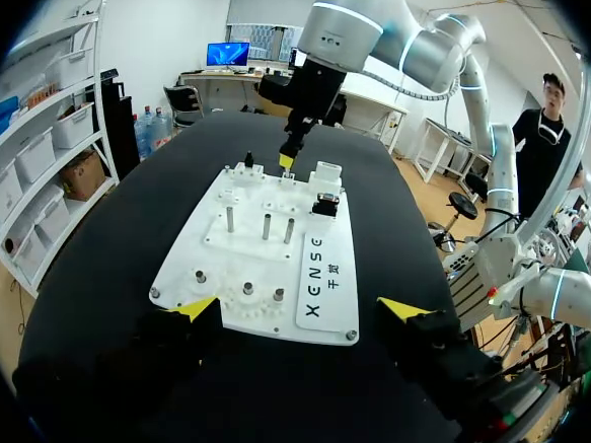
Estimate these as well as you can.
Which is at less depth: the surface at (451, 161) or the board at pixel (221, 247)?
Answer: the board at pixel (221, 247)
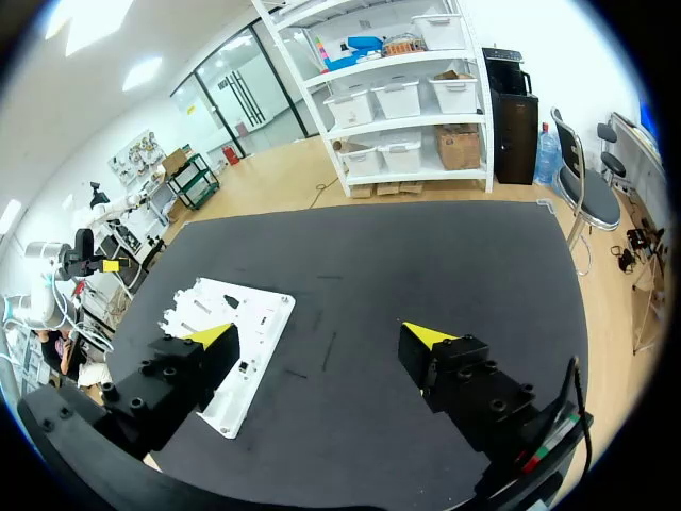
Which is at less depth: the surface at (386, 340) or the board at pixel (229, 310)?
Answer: the surface at (386, 340)
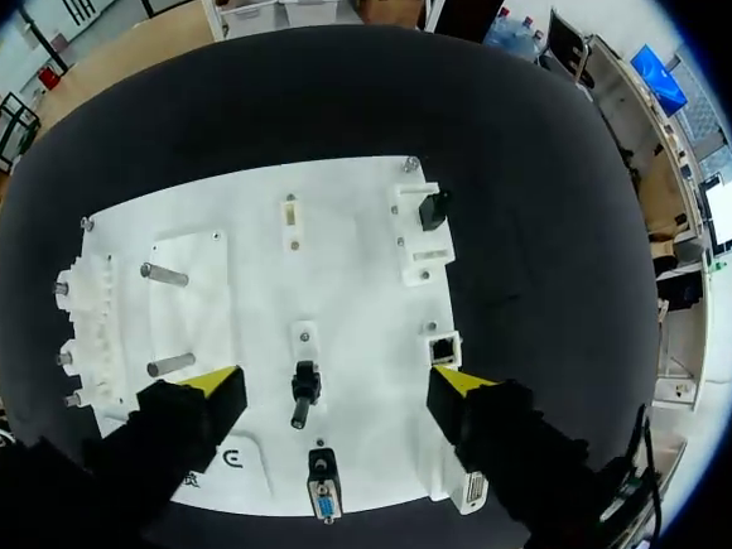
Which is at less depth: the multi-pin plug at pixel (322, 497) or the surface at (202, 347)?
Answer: the multi-pin plug at pixel (322, 497)
